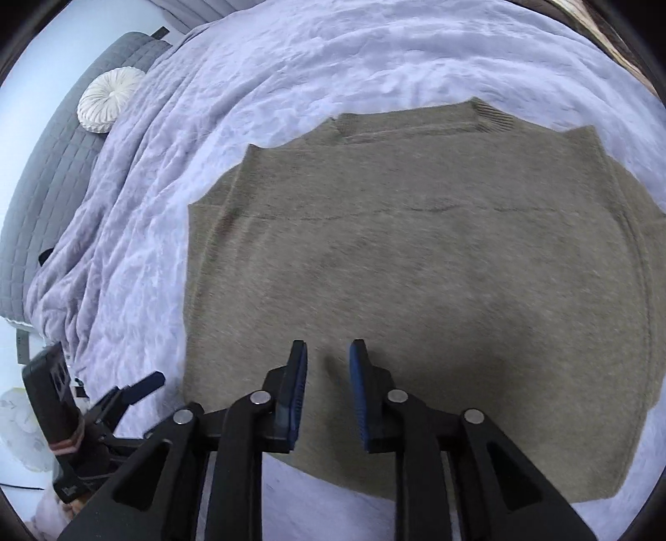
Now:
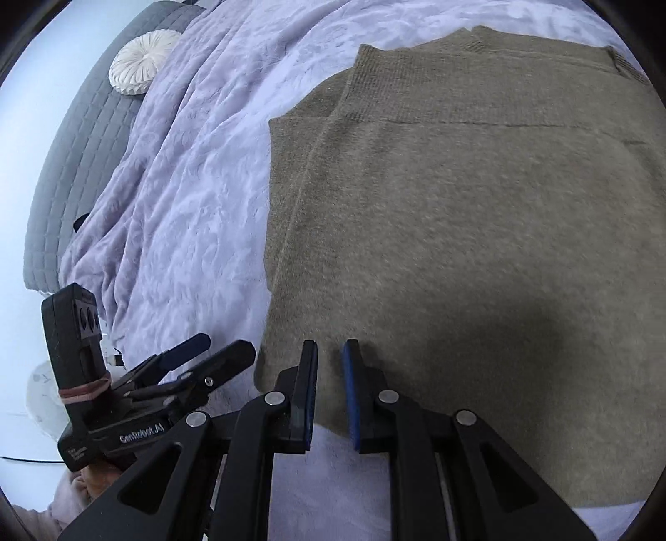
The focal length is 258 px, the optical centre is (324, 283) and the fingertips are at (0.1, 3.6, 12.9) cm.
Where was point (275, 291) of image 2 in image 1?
[188, 336]
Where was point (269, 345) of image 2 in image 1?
[188, 372]
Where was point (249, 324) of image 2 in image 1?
[177, 357]
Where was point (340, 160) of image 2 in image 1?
[225, 246]
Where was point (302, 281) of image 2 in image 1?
[202, 330]
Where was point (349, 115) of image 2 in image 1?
[232, 211]
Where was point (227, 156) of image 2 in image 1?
[164, 224]
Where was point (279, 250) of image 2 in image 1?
[189, 309]
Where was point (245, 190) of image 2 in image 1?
[175, 256]
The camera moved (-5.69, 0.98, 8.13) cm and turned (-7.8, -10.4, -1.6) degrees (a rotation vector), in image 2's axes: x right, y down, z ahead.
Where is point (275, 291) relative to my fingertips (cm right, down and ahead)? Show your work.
Match in image 1: (188, 336)
Lens distortion: too large to triangulate
Estimated depth ~ 16.7 cm
Right of the camera = (x - centre x) * depth / focal length = (275 - 324) * 16.7 / 258 = -3.2 cm
Down from the camera = (y - centre y) * depth / focal length = (291 - 283) * 16.7 / 258 = 0.5 cm
Offset = (right, down, depth) - fingertips = (-3.2, 0.5, 16.7) - (0.1, 3.6, 12.9) = (-3.3, -3.1, 3.8) cm
Between the fingers? no
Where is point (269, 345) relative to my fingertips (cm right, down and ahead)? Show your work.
Match in image 1: (188, 372)
Lens distortion: too large to triangulate
Estimated depth ~ 16.9 cm
Right of the camera ~ -3.7 cm
Down from the camera ~ 4.3 cm
Offset = (right, down, depth) - fingertips = (-3.7, 4.3, 16.9) - (0.1, 3.6, 12.9) = (-3.8, 0.7, 4.0) cm
Between the fingers? no
